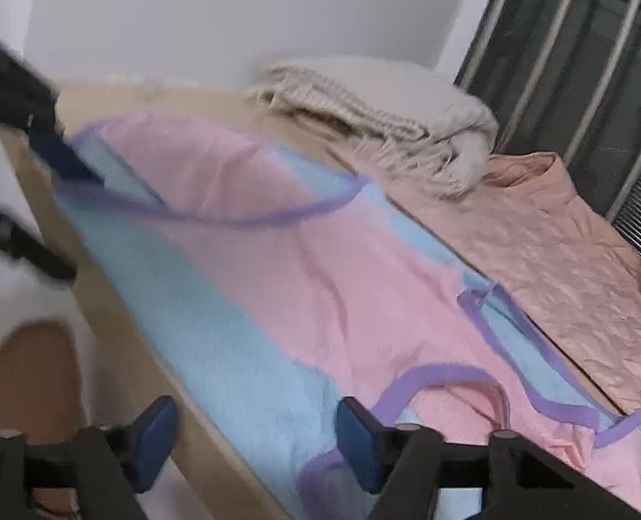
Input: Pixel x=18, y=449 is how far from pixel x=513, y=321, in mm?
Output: 318 mm
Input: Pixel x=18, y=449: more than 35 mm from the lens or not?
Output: yes
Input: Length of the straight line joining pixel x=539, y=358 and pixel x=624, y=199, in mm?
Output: 629 mm
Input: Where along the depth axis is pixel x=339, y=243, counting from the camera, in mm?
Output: 308 mm
